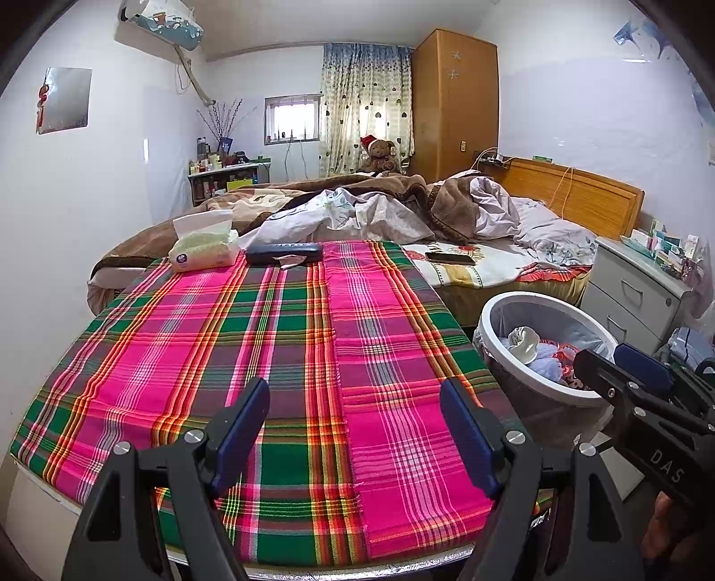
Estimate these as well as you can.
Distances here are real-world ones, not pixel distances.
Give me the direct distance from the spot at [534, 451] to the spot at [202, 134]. 3069 mm.
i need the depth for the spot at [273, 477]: 166 mm.
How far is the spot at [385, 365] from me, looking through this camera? 273 mm.
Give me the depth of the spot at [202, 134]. 2020 mm.
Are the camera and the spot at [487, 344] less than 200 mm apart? No.
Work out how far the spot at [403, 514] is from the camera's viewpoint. 142 mm.
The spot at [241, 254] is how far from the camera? 539 mm.
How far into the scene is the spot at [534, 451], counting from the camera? 63 mm.
